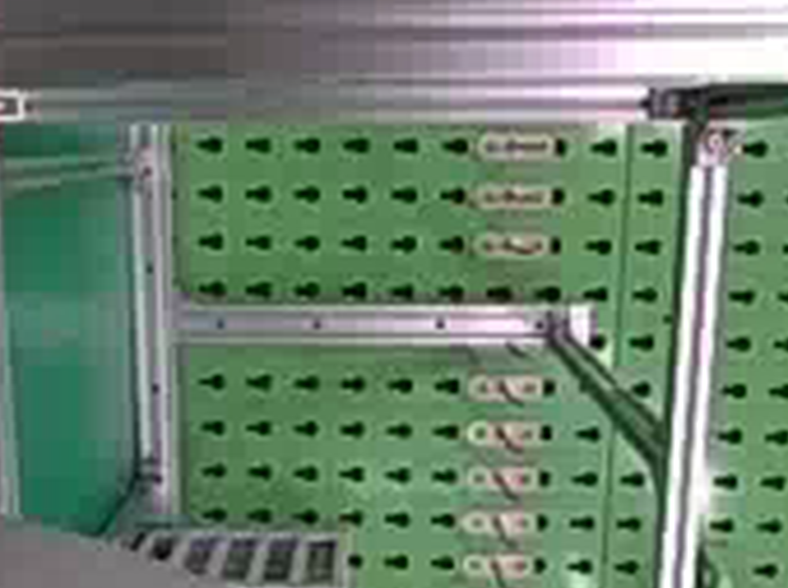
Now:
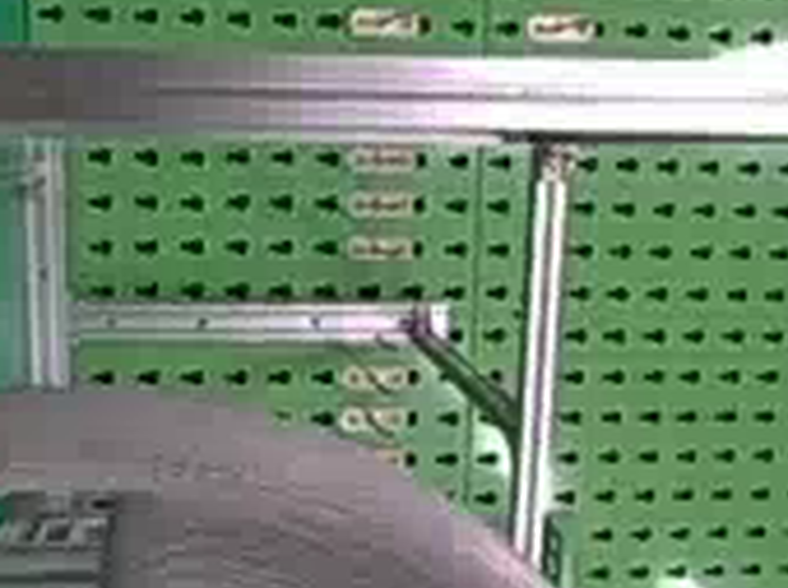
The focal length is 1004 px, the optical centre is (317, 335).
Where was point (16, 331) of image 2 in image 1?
[118, 330]
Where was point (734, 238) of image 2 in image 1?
out of view
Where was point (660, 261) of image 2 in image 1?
out of view
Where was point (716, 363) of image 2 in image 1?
out of view
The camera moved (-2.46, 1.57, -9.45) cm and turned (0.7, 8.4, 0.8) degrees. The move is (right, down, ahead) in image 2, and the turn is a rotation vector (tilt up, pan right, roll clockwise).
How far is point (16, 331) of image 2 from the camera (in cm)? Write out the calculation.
In image 1: (118, 330)
Lens distortion: small
With the camera's turn undone = (118, 330) rotated by (-0.7, -8.4, -0.8) degrees = (-41, 346)
Shift in x = -41 - 16 = -57 px
Pixels from centre = -41 - 317 = -358 px
Depth = (focal length * move right - pixels from centre * move ahead) / shift = (1004 * (-2.46) - (-358) * (-9.45)) / (-57) = (-2469.84 - 3383.1) / (-57) = -5852.94 / (-57) = 102.7 cm
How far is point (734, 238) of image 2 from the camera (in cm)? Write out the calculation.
In image 1: out of view, so can't triangulate
Depth ≈ 118.2 cm
